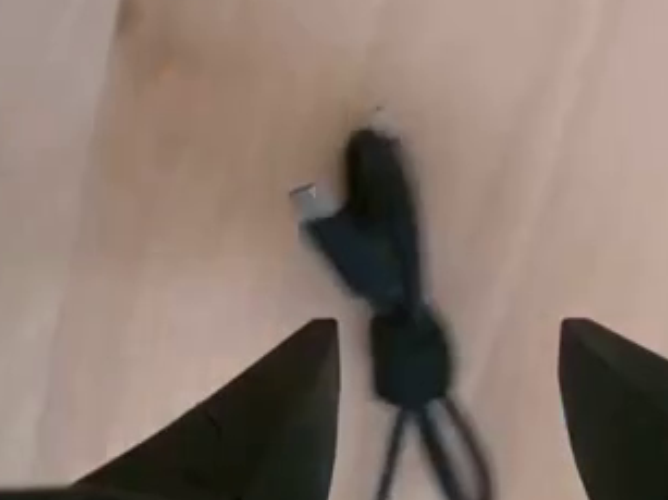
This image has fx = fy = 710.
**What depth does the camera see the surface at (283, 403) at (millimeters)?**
It's about 77 mm away.

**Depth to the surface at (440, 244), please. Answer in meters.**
I'd estimate 0.159 m.

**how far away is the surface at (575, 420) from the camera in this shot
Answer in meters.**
Close to 0.097 m.

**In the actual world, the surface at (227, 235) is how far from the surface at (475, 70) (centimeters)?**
The distance is about 6.3 cm.

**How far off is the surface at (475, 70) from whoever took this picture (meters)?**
Somewhere near 0.149 m.

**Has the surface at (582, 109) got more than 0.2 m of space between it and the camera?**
no

